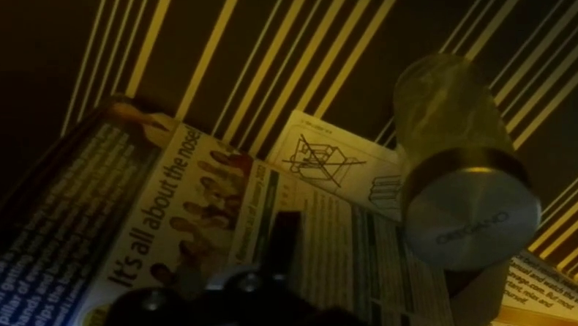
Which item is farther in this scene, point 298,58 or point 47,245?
point 298,58

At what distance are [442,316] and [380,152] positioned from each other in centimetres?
8.4

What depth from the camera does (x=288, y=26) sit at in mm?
233

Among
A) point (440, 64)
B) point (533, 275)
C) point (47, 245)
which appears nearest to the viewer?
point (47, 245)

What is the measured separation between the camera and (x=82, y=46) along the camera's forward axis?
0.817ft

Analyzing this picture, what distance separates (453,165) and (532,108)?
3.99 inches

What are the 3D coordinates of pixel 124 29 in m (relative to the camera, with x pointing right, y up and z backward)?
(-0.070, 0.057, -0.242)

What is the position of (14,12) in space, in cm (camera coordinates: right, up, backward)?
(-11.6, 6.4, -24.3)

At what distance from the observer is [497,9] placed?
218 millimetres

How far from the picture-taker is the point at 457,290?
30.2cm

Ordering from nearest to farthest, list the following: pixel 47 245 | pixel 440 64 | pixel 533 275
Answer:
pixel 47 245
pixel 440 64
pixel 533 275

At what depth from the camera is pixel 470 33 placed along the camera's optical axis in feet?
0.737

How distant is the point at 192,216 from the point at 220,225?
1.2 cm

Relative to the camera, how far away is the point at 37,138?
0.920ft

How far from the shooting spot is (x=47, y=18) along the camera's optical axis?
0.243 m

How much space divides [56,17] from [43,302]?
132mm

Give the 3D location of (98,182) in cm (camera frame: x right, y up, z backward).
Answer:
(-7.0, -0.7, -20.7)

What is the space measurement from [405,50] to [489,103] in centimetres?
4.9

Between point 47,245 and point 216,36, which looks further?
point 216,36

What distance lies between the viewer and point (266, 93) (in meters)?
0.252

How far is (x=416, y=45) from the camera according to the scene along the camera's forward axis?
0.756 ft

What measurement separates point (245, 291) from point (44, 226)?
98 millimetres

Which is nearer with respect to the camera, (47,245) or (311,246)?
(47,245)
